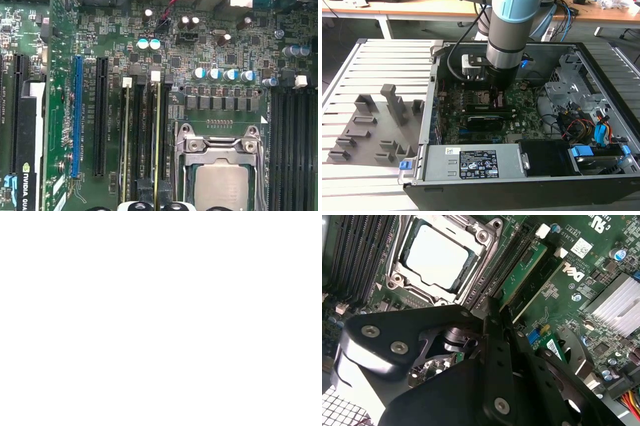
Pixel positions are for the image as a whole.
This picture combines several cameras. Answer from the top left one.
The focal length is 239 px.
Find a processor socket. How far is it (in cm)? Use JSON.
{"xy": [220, 183], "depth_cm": 18.6}
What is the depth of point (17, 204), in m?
0.114
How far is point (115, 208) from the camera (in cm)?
18.6
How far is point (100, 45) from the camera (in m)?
0.187
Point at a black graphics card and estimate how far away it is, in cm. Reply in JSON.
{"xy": [28, 156], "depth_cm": 11.4}
